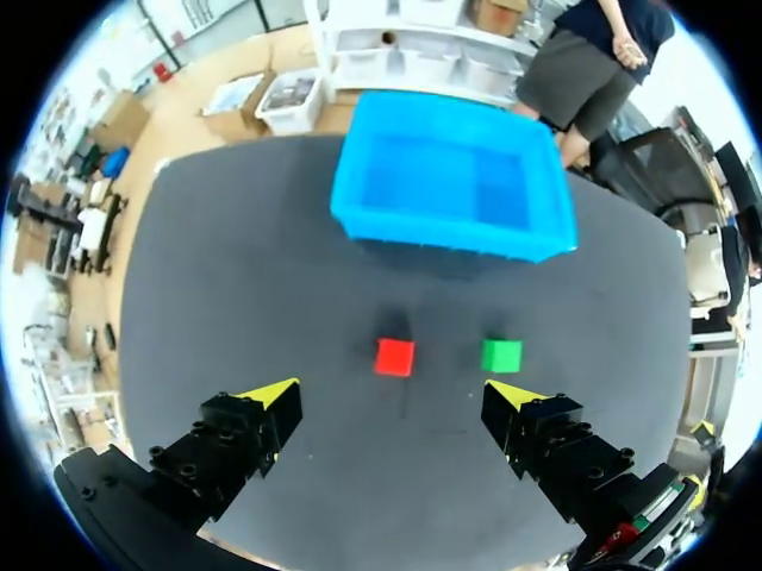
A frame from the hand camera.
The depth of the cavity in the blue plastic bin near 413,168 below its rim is 2.8 in.
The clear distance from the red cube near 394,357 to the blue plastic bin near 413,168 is 3.6 in.
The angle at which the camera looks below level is 80°.
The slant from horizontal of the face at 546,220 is 88°.
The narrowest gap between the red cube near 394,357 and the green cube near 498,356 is 2.8 in.
